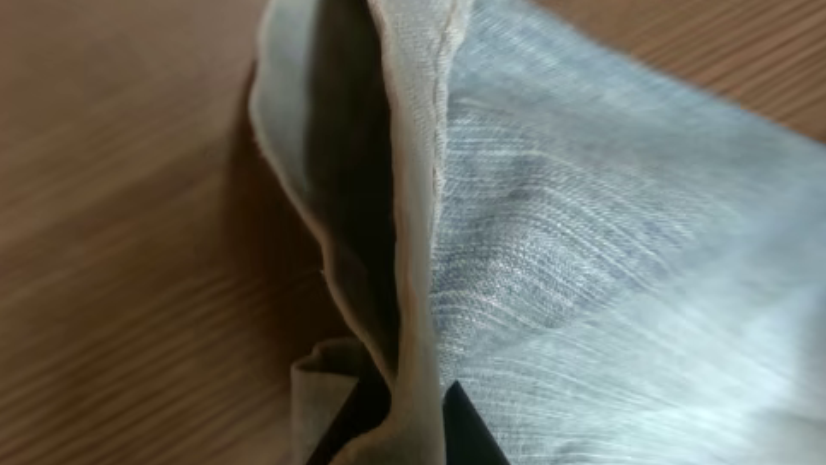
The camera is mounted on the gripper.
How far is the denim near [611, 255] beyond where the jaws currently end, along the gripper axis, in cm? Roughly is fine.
10 centimeters

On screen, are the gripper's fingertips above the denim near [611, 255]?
no

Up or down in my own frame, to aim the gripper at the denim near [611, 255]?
down

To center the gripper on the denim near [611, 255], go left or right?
right

